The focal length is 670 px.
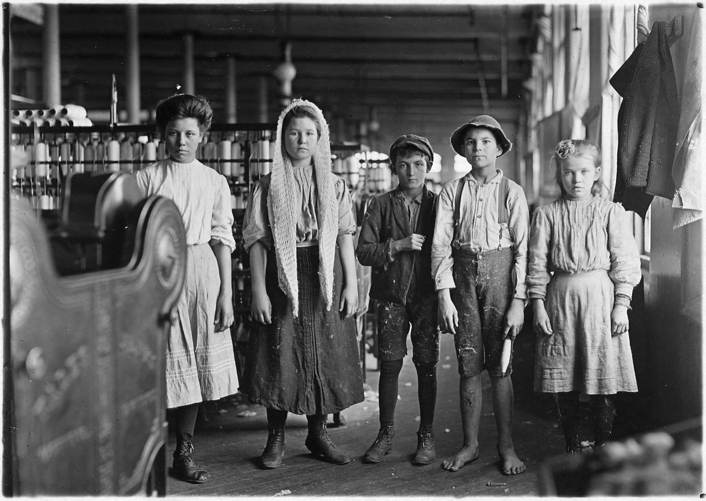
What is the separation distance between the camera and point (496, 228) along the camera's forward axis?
2.75 meters

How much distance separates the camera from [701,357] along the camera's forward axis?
2.56 meters

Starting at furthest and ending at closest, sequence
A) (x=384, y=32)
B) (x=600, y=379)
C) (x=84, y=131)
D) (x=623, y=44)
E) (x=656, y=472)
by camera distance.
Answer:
(x=384, y=32) > (x=84, y=131) > (x=623, y=44) > (x=600, y=379) > (x=656, y=472)

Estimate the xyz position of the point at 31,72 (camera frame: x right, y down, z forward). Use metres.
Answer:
(-4.12, -2.28, 8.62)

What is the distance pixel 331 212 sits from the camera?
9.23 feet

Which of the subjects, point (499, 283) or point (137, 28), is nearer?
point (499, 283)

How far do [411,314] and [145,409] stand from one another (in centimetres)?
147

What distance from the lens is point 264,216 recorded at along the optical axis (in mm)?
2836

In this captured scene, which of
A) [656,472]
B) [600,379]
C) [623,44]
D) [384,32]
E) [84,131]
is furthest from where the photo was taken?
[384,32]

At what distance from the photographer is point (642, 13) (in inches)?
114

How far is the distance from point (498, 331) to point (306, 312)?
796 mm

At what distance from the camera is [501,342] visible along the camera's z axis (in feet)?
9.03

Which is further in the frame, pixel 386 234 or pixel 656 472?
pixel 386 234

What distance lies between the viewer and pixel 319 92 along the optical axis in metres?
12.9

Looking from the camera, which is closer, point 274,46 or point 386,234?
point 386,234

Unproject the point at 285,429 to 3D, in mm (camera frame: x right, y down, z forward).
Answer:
(-329, 867, 3266)

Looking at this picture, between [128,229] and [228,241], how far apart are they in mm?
1185

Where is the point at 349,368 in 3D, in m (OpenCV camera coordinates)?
(-0.01, 0.51, 2.88)

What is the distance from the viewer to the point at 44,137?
4.79 meters

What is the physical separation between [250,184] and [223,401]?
1.30 metres

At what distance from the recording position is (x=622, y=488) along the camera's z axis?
1.64m

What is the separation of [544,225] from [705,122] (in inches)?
27.0

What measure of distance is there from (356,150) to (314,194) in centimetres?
269
